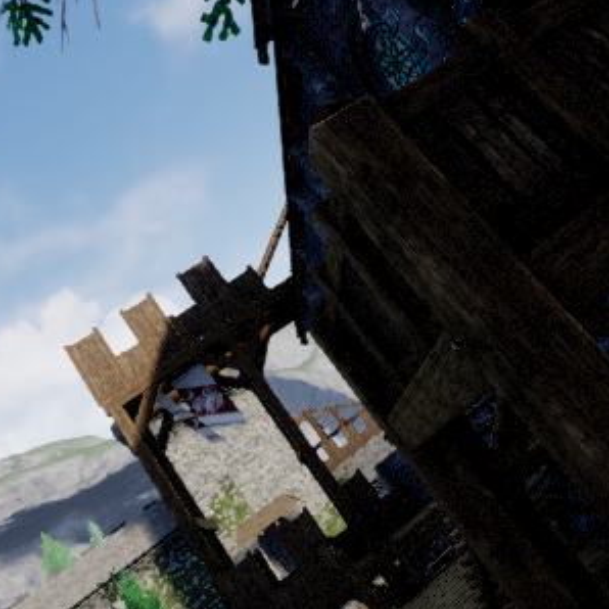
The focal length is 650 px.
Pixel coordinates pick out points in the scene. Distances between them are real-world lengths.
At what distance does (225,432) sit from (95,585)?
48.4 ft

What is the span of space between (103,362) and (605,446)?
1919 centimetres

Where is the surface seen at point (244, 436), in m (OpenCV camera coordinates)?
(-4.61, 10.17, 53.22)

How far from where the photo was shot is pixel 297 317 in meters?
23.6

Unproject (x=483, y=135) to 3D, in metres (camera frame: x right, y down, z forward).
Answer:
(0.86, -0.82, 3.03)

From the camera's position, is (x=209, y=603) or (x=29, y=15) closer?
(x=29, y=15)

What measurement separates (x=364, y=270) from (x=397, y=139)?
3.55ft

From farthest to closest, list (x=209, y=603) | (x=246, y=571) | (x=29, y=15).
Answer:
(x=209, y=603)
(x=246, y=571)
(x=29, y=15)

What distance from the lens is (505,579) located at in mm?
5066

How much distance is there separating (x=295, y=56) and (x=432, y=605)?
1139 cm

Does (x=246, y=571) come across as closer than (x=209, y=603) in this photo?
Yes

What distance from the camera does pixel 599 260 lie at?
8.78ft

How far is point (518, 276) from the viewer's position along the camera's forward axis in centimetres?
264

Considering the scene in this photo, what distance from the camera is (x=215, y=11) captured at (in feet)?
9.03

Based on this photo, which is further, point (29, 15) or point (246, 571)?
point (246, 571)

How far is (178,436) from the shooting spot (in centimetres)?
5312

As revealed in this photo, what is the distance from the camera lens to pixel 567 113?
298cm

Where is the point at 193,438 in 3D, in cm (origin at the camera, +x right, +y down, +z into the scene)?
(-863, 1029, 5324)

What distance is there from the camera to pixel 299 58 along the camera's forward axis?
10206mm

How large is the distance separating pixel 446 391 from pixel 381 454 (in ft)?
169

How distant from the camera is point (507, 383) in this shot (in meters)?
2.68

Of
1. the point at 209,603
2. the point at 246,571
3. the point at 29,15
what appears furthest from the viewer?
the point at 209,603

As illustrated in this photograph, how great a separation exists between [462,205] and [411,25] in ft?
16.1
